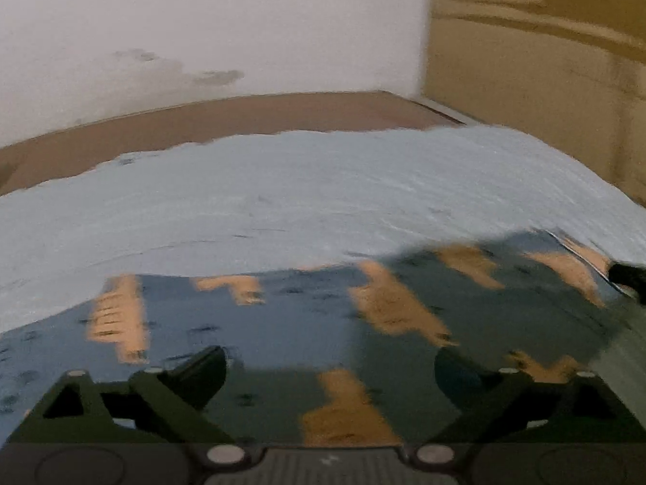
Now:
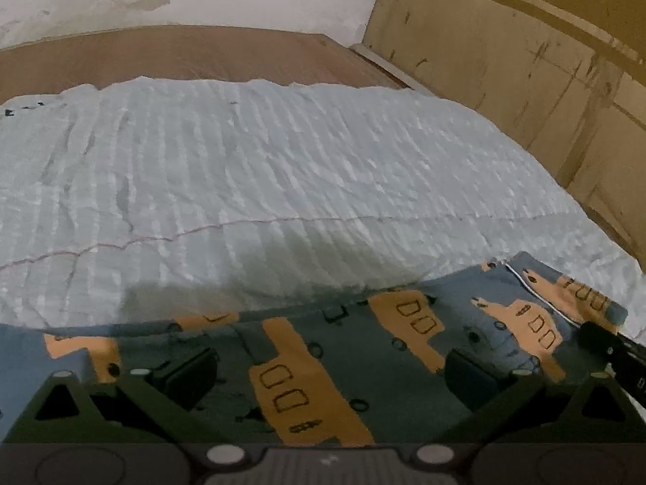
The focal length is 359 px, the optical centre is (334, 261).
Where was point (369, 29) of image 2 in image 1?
[423, 78]
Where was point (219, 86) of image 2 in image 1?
[300, 133]
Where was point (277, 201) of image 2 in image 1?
[354, 200]
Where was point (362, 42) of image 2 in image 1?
[419, 91]
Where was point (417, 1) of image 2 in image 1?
[457, 45]
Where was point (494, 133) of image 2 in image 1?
[535, 144]
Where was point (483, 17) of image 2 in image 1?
[514, 46]
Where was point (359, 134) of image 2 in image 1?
[415, 156]
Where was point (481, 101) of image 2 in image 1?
[529, 124]
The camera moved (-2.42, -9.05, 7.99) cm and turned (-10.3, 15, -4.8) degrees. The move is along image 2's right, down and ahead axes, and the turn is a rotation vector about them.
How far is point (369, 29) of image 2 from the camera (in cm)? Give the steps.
Same point in image 1: (423, 78)
Lens distortion: too large to triangulate
Estimated depth ≈ 114.8 cm
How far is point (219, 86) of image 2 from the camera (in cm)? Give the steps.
Same point in image 1: (300, 133)
Lens distortion: too large to triangulate
Estimated depth ≈ 40.1 cm
